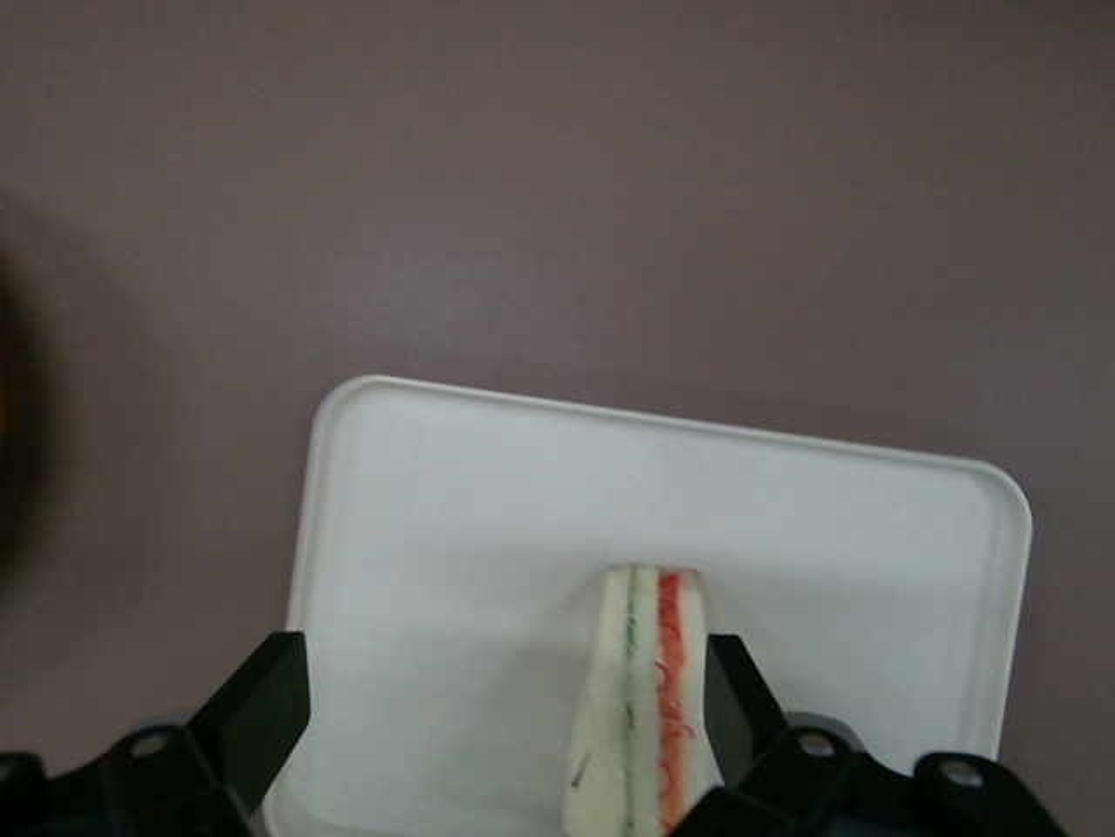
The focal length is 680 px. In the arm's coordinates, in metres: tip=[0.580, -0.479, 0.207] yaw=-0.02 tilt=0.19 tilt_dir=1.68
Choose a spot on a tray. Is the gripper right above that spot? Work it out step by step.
Tray: pixel (453, 523)
Where the gripper would land: (547, 533)
Error right in the image ~ -0.051 m
Error up in the image ~ 0.006 m
Image right, in the arm's axes = (cos(yaw), sin(yaw)) = (cos(-0.02), sin(-0.02)) = (1.000, -0.020)
Image up, in the arm's axes = (-sin(yaw), cos(yaw)) = (0.020, 1.000)
Move = error right * image right + error up * image up = -0.051 * (1.000, -0.020) + 0.006 * (0.020, 1.000) = (-0.051, 0.007) m
Target = tip + move = (0.580, -0.479) + (-0.051, 0.007) = (0.529, -0.472) m
Distance to move = sqrt((-0.051)**2 + 0.007**2) = 0.051 m
Lined up (within 0.02 m)? 0.051 >= 0.02, so no
